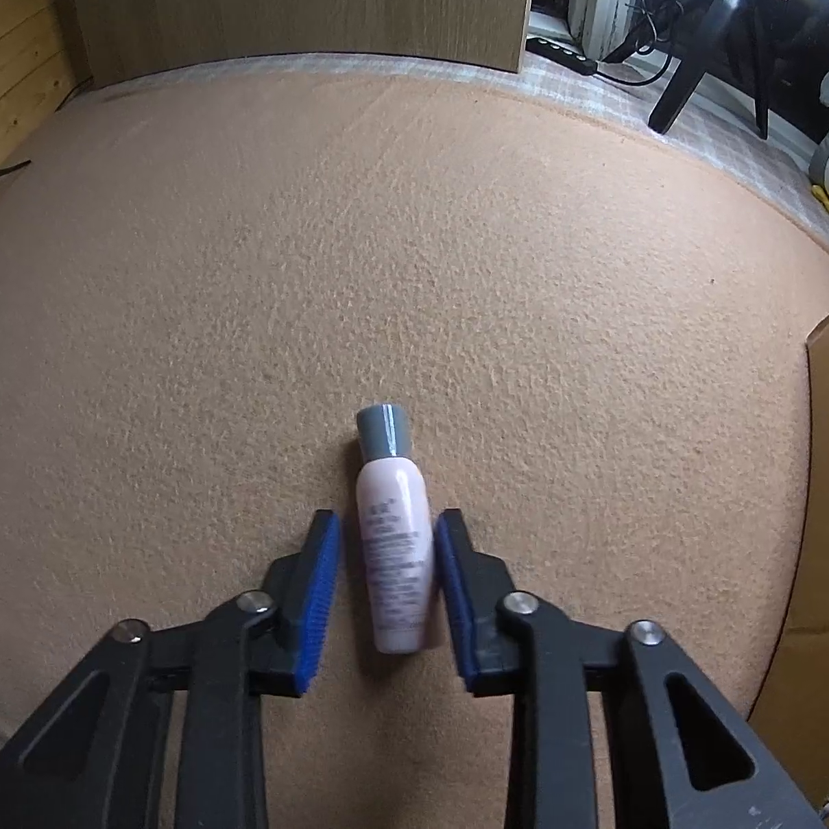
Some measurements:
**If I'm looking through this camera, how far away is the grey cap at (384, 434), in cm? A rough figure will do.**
Along the camera's viewing axis, the grey cap at (384, 434) is 12 cm out.

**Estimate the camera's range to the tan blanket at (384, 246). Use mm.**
From the viewpoint of this photo, the tan blanket at (384, 246) is 171 mm away.

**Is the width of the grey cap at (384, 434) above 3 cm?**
Nope

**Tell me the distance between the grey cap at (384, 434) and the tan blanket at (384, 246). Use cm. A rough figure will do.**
Measured in 3D, the distance from the grey cap at (384, 434) to the tan blanket at (384, 246) is 9 cm.

